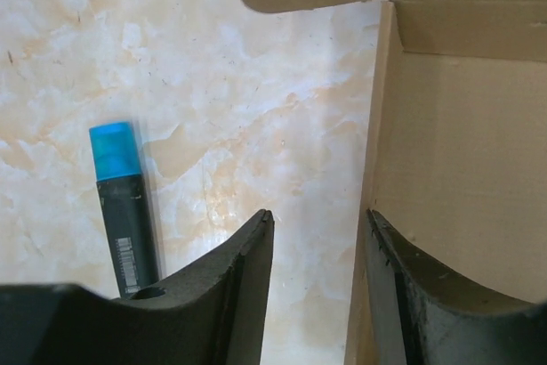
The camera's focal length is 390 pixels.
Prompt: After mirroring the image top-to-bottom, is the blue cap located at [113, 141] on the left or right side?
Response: left

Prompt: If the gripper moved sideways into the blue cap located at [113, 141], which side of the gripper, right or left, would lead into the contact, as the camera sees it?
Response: left

